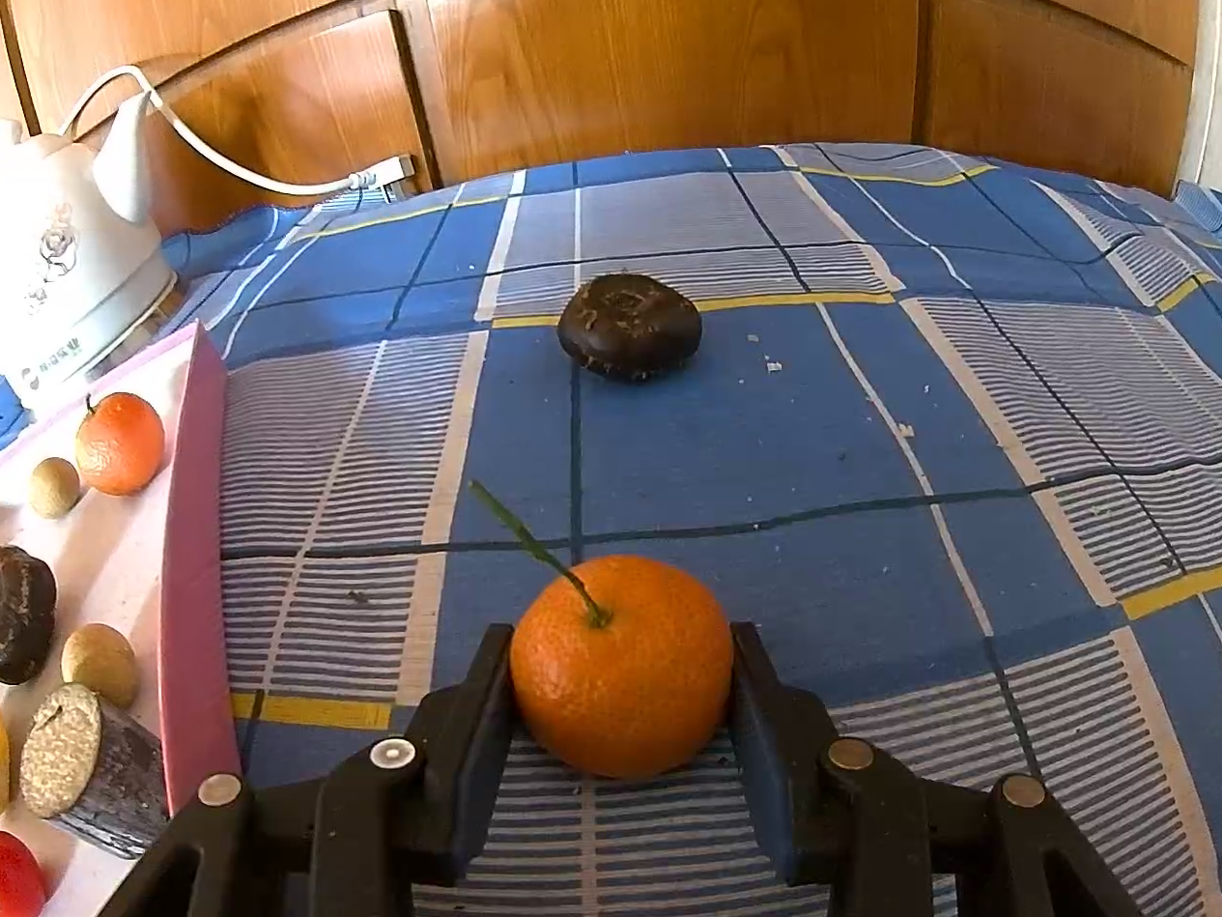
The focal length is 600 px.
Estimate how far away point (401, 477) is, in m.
0.168
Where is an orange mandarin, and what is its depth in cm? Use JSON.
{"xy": [620, 665], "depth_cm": 9.2}
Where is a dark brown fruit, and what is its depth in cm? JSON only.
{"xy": [630, 327], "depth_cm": 17.9}
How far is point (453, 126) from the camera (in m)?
0.366
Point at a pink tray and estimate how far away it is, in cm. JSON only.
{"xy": [193, 547], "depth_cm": 12.7}
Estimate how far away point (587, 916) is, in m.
0.085
